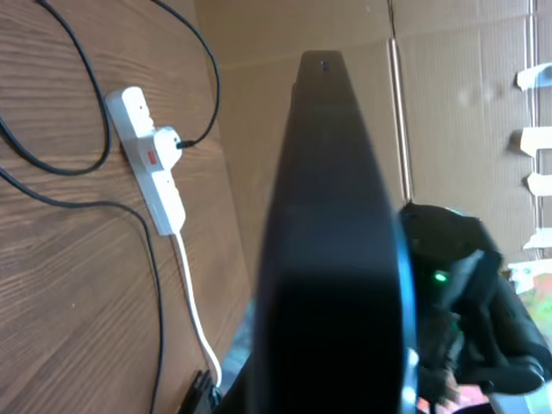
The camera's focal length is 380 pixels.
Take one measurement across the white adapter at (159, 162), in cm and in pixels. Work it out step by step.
Real span ≈ 20.0 cm
Edges: (128, 87), (183, 221)
Span in pixels = √((183 − 128)² + (221 − 87)²) = 145 px
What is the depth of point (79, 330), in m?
0.357
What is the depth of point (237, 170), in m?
0.945
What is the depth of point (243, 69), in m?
0.890
